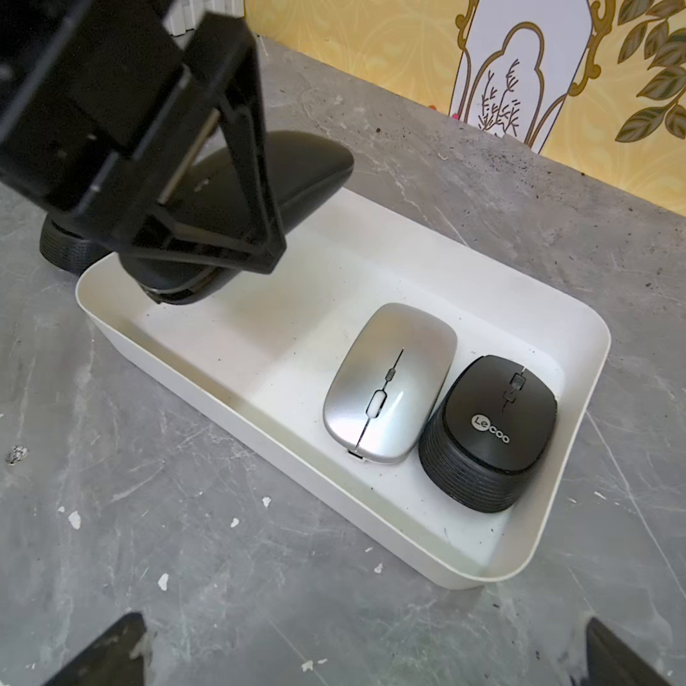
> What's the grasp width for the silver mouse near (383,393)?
Approx. 0.056 metres.
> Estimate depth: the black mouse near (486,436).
Approx. 0.219 metres.
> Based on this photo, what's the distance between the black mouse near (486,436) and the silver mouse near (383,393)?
Approx. 0.058 metres.
